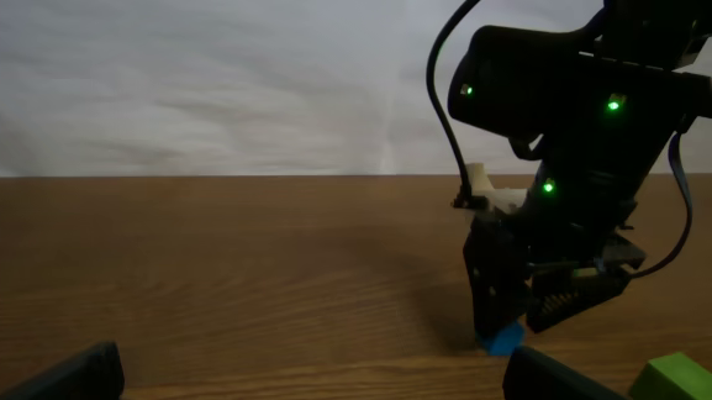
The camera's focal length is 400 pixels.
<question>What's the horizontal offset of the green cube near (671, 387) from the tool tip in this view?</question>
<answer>Just about 19.1 centimeters to the right.</answer>
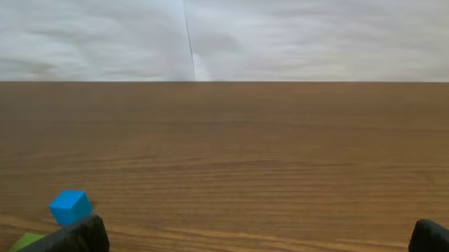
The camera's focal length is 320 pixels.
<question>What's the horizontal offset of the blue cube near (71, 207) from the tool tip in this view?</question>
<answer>Just about 19.8 centimeters to the left.</answer>
